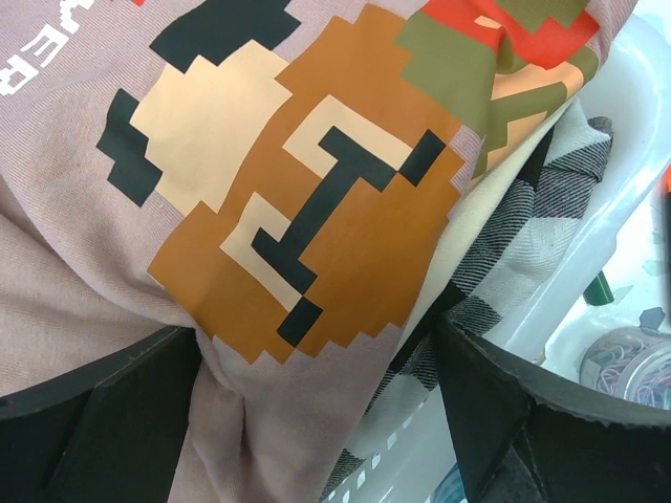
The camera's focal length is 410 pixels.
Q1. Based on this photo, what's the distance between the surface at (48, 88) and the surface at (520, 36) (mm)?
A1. 142 mm

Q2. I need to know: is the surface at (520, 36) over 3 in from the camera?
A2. yes

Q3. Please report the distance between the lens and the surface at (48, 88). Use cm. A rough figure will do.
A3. 12 cm

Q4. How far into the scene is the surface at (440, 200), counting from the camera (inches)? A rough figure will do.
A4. 4 in

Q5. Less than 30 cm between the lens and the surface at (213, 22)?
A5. yes

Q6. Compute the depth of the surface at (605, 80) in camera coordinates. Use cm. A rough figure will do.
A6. 13 cm

